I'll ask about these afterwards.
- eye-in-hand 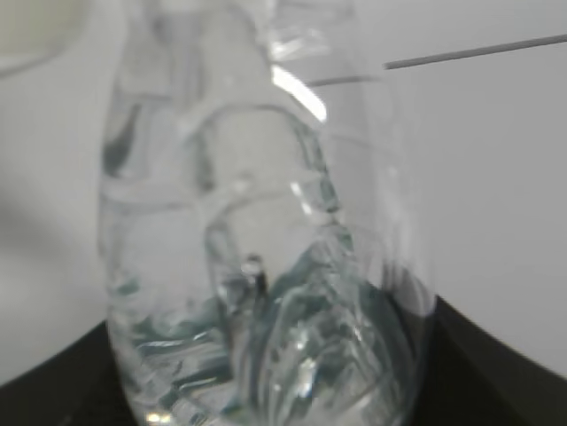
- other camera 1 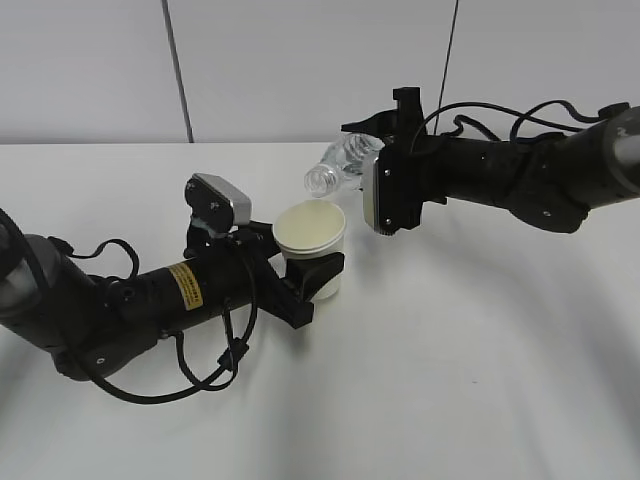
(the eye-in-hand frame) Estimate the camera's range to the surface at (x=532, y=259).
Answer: Approximately 334 mm
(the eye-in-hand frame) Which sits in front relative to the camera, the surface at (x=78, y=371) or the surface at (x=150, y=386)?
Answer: The surface at (x=78, y=371)
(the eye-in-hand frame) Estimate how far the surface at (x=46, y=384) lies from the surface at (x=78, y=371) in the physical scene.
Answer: Approximately 5 mm
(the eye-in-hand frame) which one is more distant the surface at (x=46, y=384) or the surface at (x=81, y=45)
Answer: The surface at (x=81, y=45)
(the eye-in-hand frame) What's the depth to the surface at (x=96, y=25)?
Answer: Approximately 240 mm
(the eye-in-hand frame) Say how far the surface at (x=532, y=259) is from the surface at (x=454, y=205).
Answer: Approximately 70 mm
